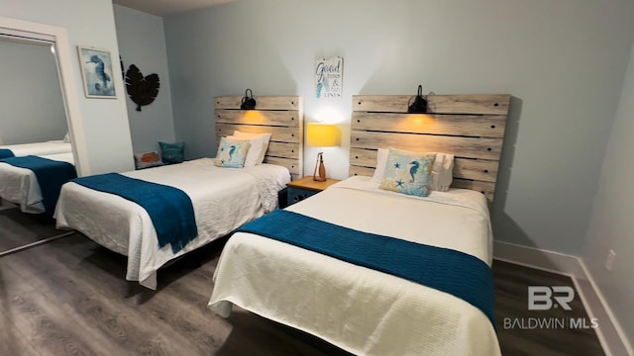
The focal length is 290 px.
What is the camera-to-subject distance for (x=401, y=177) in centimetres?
243

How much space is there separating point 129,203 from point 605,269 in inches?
131

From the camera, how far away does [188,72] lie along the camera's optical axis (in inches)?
163

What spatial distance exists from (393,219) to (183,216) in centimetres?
156

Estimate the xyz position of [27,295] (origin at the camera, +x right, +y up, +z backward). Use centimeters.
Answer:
(-208, -84, -209)

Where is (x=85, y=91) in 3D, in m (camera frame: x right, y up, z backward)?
(-2.34, 0.88, -2.95)

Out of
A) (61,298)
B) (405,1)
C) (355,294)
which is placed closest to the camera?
(355,294)

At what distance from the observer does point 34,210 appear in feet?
9.48

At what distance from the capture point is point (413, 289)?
3.87 ft

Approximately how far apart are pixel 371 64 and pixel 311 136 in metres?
0.93

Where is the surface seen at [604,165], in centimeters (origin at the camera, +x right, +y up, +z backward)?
(214, 9, -216)

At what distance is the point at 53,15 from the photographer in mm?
2693

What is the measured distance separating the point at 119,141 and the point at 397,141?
3.04 m

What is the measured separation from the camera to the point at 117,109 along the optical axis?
3227mm

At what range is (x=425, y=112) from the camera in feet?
8.57

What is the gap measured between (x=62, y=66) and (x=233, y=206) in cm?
211

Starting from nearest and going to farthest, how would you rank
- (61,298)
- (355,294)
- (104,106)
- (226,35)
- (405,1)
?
1. (355,294)
2. (61,298)
3. (405,1)
4. (104,106)
5. (226,35)

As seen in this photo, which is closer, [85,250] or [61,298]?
[61,298]

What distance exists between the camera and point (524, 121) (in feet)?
7.78

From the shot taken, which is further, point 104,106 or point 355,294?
point 104,106

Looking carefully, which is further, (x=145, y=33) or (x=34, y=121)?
(x=145, y=33)

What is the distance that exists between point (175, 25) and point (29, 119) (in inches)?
87.9

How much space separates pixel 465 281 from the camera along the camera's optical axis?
3.93ft
